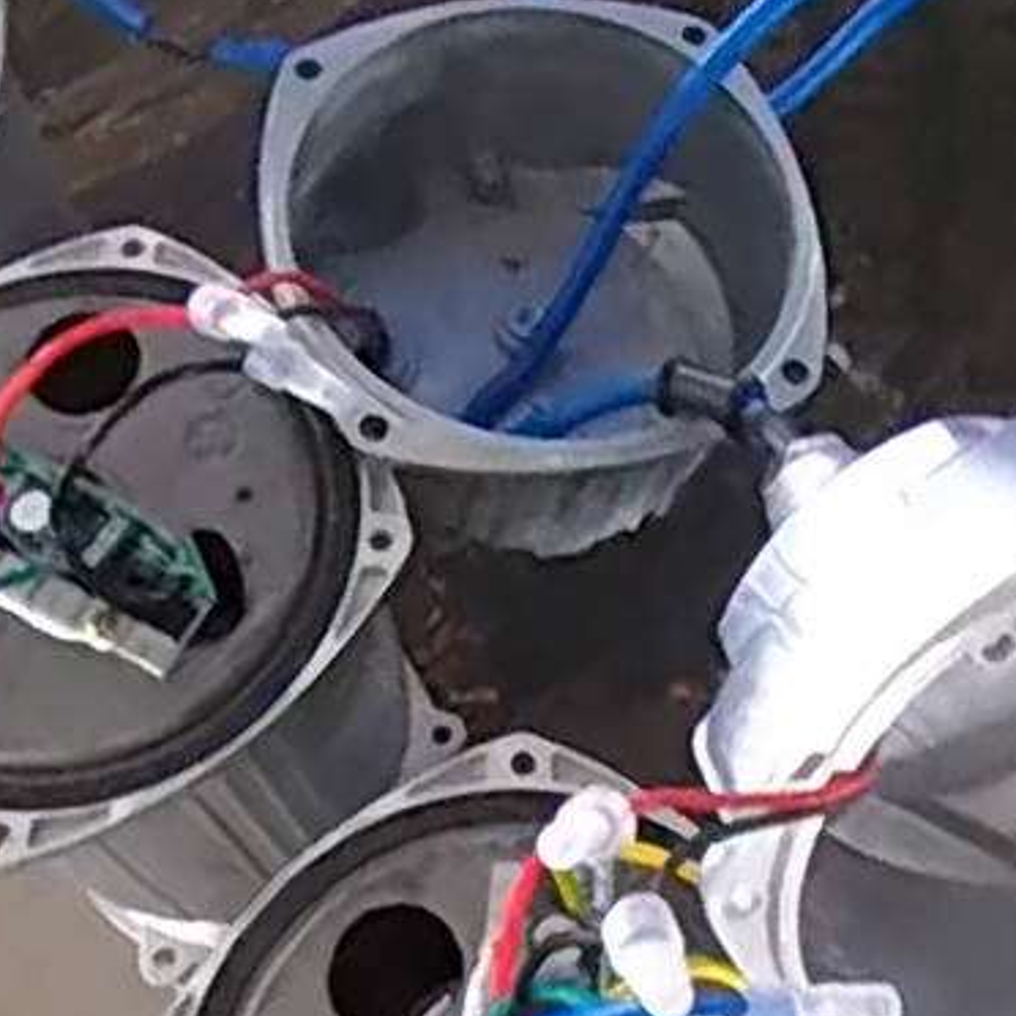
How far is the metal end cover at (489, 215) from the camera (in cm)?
44.5
